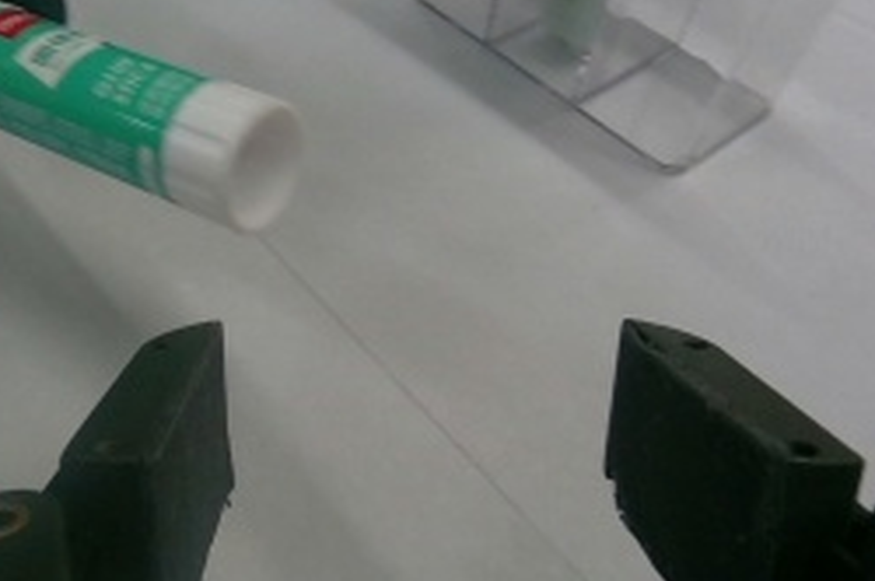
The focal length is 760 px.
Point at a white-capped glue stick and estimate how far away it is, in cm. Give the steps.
Position in the image: (180, 134)
Edges: (70, 155), (108, 46)
Size in pixels = sqrt((108 - 70)^2 + (155 - 46)^2) = 115 px
Actual size ≈ 2.2 cm
Depth = focal length * actual size / size in pixels = 760 * 2.2 / 115 = 14.5 cm
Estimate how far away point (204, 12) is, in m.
0.286
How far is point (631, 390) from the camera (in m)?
0.091
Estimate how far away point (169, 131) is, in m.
0.133
